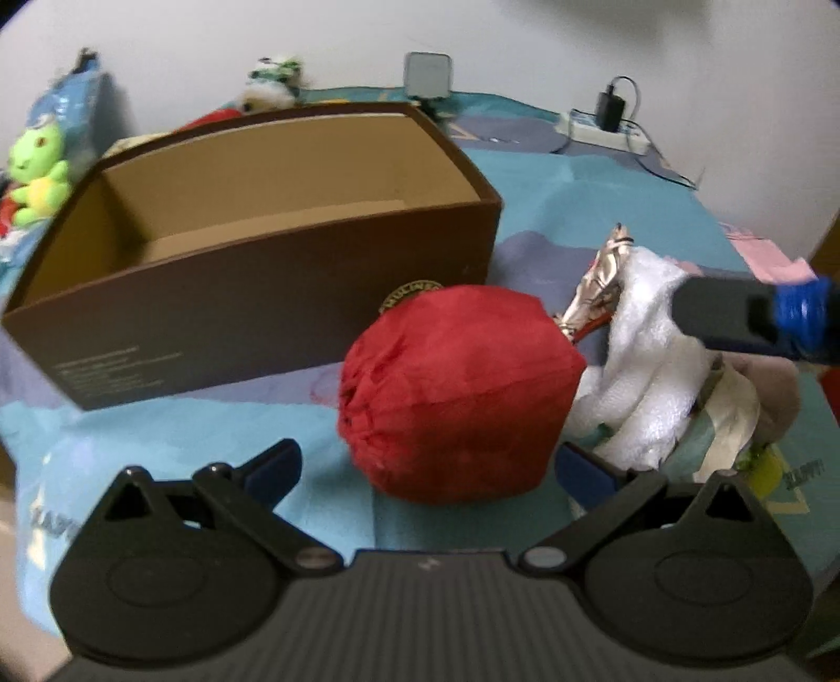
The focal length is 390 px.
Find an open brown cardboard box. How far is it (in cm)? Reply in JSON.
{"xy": [263, 294], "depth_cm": 17.4}
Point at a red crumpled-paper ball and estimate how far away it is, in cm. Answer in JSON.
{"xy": [457, 394], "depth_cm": 14.2}
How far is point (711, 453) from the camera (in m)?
0.156
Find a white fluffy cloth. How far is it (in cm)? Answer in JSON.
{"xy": [646, 362], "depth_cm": 18.3}
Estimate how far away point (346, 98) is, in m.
0.574
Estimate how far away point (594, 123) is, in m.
0.571
